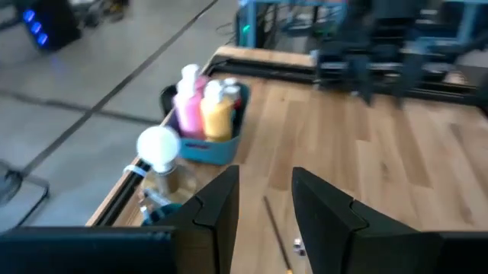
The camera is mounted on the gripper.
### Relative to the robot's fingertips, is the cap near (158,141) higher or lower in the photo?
In the photo, the cap near (158,141) appears higher than the robot's fingertips.

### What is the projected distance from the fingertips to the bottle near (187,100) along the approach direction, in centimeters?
Looks like 33.0 cm.

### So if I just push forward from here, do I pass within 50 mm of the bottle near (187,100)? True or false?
False

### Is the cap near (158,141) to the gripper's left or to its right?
I'd say left.

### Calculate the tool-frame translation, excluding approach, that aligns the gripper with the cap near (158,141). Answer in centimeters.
It's 13.4 cm to the left and 6.6 cm down.

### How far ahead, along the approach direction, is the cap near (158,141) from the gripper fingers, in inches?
Approximately 9.0 in.

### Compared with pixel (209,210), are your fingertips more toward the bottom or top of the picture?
The fingertips are closer to the top edge than pixel (209,210).

